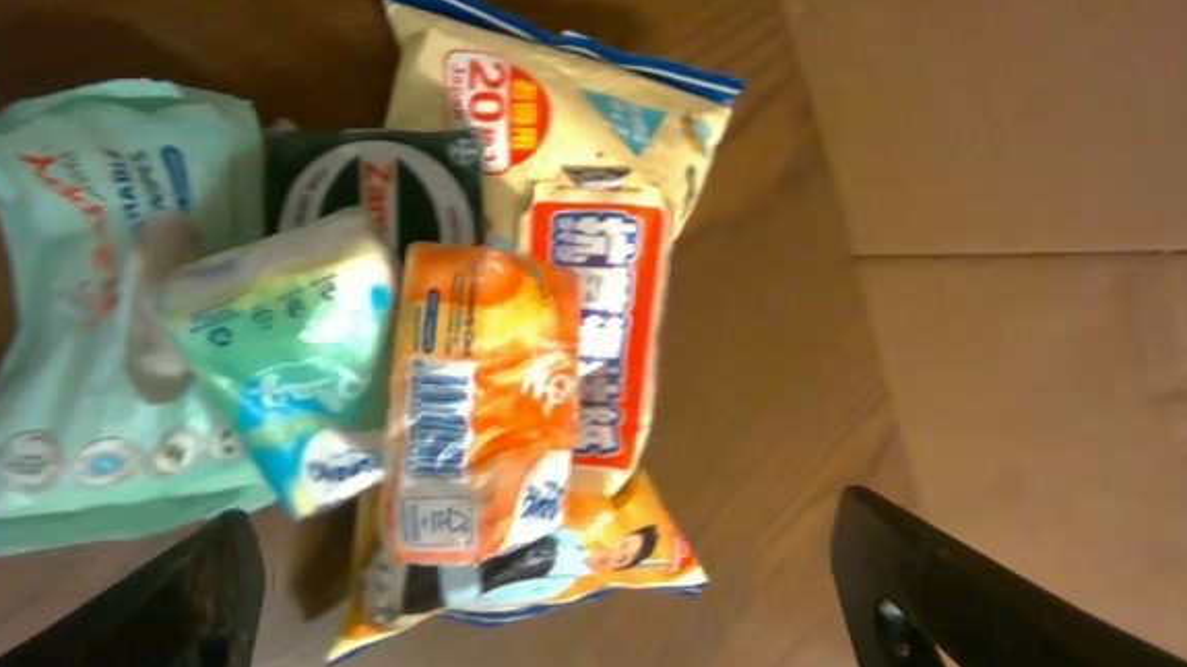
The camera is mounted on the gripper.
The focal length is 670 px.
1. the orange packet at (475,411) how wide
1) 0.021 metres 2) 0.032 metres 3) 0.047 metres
3)
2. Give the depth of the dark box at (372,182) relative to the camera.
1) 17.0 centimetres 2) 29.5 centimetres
1)
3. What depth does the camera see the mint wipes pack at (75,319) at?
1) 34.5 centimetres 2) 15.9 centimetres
2)
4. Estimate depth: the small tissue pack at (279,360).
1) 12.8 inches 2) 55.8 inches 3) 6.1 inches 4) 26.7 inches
3)
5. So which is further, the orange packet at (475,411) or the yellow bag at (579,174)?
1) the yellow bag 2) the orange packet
1)
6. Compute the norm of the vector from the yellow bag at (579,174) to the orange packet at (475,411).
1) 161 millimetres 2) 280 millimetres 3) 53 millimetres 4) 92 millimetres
4)
